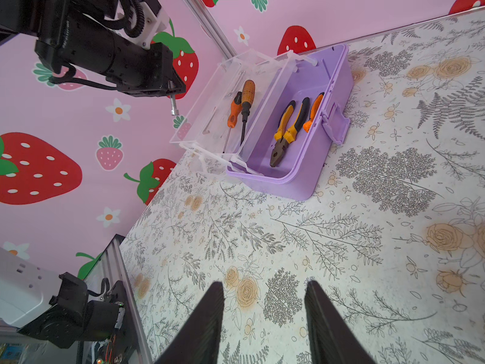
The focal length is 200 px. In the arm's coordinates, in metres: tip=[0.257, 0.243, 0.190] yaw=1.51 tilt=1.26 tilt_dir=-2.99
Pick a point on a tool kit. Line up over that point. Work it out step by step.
Tool kit: at (290, 97)
Where the gripper would land: (357, 334)
Error right in the picture ≈ -0.016 m
Error up in the picture ≈ 0.409 m
Picture right, in the arm's axes = (cos(yaw), sin(yaw)) = (cos(1.51), sin(1.51)) = (0.061, 0.998)
Picture up, in the arm's axes = (-sin(yaw), cos(yaw)) = (-0.998, 0.061)
Move = error right · picture right + error up · picture up = -0.016 · (0.061, 0.998) + 0.409 · (-0.998, 0.061) = (-0.409, 0.009) m
Goal = tip + move = (0.257, 0.243) + (-0.409, 0.009) = (-0.152, 0.252) m
Distance to move = √((-0.409)² + 0.009²) = 0.409 m
Lined up to begin with (within 0.02 m)? 0.409 ≥ 0.02, so no
